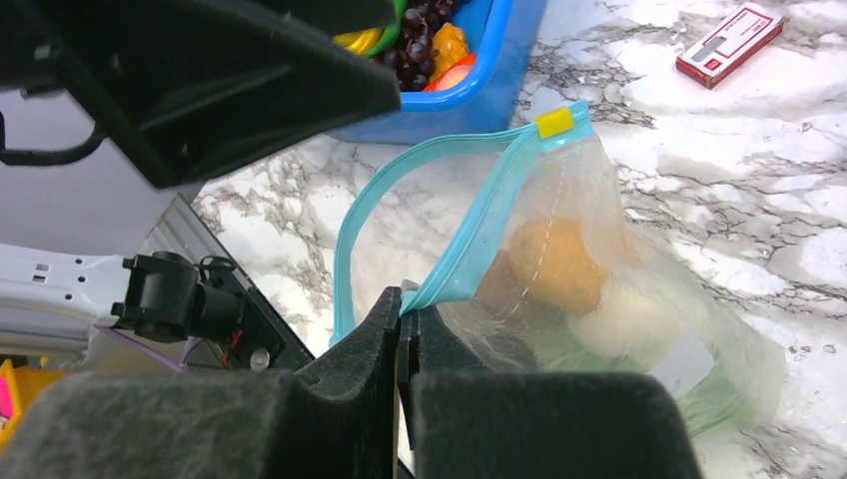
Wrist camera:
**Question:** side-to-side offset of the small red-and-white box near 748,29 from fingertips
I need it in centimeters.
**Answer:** 27.6 centimeters to the right

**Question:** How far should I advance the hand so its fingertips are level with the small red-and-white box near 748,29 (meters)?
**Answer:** approx. 0.277 meters

